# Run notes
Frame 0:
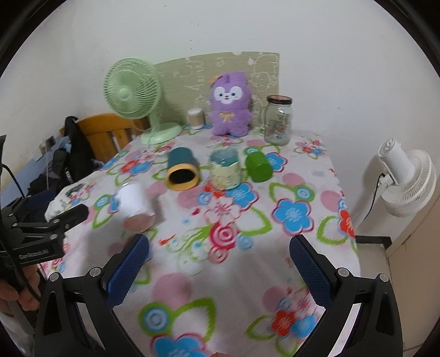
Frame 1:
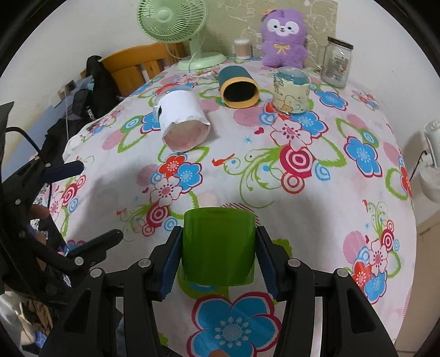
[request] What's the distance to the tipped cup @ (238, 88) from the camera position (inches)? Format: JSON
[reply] {"answer_in": 11.1}
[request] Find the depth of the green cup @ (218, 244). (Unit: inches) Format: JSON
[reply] {"answer_in": 3.6}
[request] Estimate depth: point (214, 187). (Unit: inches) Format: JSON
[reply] {"answer_in": 7.7}
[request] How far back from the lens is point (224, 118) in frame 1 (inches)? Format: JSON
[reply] {"answer_in": 10.4}
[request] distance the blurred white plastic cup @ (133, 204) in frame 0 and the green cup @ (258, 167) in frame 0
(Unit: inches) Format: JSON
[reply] {"answer_in": 9.6}
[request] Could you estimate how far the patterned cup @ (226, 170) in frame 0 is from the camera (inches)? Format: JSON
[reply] {"answer_in": 12.2}
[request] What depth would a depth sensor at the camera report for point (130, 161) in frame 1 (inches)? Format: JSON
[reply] {"answer_in": 9.5}
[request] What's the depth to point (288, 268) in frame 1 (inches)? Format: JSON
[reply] {"answer_in": 2.7}
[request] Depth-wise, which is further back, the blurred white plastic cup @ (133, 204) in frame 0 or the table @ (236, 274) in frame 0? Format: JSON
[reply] {"answer": "blurred white plastic cup"}
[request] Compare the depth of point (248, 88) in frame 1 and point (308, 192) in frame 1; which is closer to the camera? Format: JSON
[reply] {"answer": "point (308, 192) in frame 1"}
